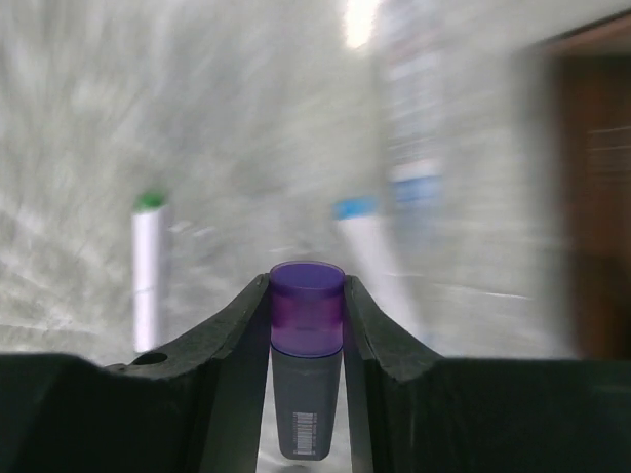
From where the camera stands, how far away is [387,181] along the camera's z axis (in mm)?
210

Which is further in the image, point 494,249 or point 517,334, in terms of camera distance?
point 517,334

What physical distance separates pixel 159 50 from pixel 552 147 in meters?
0.197

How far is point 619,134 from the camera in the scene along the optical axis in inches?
7.37

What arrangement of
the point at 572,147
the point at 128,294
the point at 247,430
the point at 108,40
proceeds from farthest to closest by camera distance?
the point at 128,294, the point at 572,147, the point at 108,40, the point at 247,430

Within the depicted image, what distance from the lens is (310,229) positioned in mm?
219

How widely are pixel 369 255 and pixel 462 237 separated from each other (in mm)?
54

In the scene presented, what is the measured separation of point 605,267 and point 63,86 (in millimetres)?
288

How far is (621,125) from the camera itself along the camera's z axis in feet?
0.608

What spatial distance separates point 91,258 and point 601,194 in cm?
27.0

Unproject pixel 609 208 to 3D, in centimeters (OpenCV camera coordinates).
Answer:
(15.2, -1.4, 20.3)

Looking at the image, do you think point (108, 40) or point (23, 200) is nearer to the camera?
point (108, 40)

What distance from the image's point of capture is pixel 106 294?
0.229 m

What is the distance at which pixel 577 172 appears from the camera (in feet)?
0.666

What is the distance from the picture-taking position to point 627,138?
18.7cm

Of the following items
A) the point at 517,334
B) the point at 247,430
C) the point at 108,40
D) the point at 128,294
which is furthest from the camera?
the point at 517,334

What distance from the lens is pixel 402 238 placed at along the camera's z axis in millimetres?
224

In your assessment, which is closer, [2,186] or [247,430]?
[247,430]

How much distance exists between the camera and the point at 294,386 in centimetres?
14.4

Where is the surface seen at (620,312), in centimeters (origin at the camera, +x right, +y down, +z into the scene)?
(17.2, 4.3, 22.4)

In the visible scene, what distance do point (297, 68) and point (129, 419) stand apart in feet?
0.566

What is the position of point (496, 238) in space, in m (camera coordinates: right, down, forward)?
(0.103, 0.001, 0.228)
